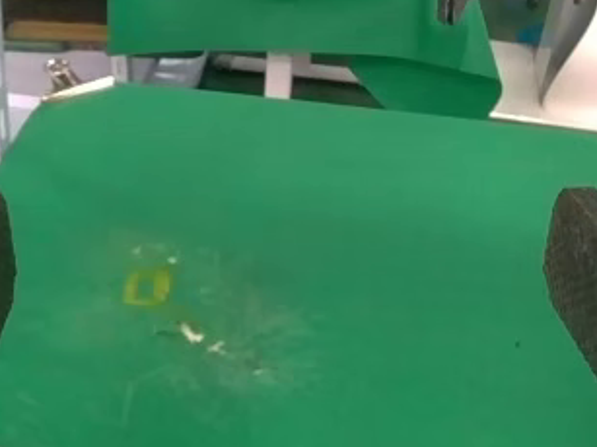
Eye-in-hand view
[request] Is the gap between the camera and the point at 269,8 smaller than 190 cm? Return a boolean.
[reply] True
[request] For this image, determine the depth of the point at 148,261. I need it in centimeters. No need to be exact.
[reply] About 60 cm.
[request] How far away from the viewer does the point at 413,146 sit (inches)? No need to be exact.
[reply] About 30 in.
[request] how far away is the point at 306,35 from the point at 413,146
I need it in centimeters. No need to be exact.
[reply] About 69 cm.
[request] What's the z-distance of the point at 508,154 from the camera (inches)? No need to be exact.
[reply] About 30 in.
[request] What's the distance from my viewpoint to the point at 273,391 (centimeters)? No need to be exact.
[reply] About 53 cm.
